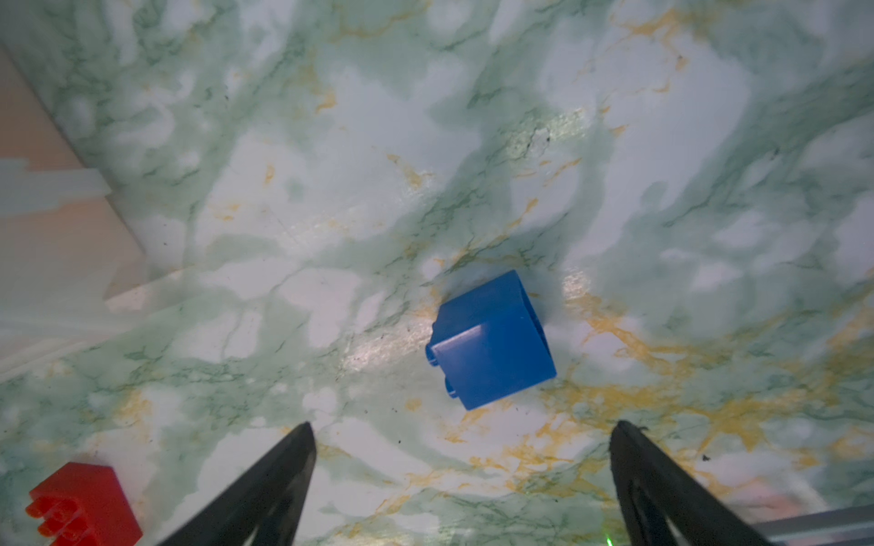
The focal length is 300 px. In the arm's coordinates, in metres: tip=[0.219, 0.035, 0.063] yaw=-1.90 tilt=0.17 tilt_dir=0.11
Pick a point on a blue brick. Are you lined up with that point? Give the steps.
Blue brick: at (492, 340)
Spot straight below the gripper: (462, 387)
Offset right in the picture ≈ 0.010 m
Offset up in the picture ≈ 0.019 m
Picture right, in the arm's axes = (cos(yaw), sin(yaw)) = (cos(-1.90), sin(-1.90)) = (-0.323, -0.946)
Picture up, in the arm's axes = (-sin(yaw), cos(yaw)) = (0.946, -0.323)
Move = offset right × picture right + offset up × picture up = 0.010 × (-0.323, -0.946) + 0.019 × (0.946, -0.323) = (0.015, -0.016) m
Target = tip + move = (0.219, 0.035) + (0.015, -0.016) = (0.234, 0.019) m
Distance to move = √(0.015² + (-0.016)²) = 0.022 m
Lined up (within 0.02 m)? 0.022 ≥ 0.02, so no
